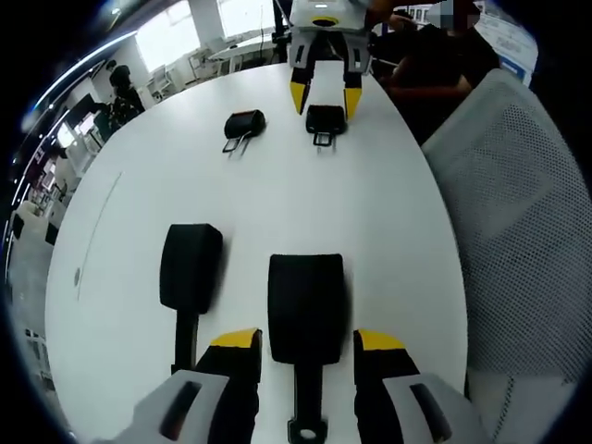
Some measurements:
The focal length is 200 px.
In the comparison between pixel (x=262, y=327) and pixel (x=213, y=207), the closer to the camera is pixel (x=262, y=327).
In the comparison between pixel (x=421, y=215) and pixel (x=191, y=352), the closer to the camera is pixel (x=191, y=352).
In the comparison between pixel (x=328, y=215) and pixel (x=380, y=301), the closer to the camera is pixel (x=380, y=301).
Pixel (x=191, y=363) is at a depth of 12 cm.
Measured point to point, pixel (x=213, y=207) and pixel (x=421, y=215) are 21 cm apart.
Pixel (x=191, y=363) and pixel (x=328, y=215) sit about 18 cm from each other.
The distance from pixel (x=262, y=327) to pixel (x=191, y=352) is 7 cm.
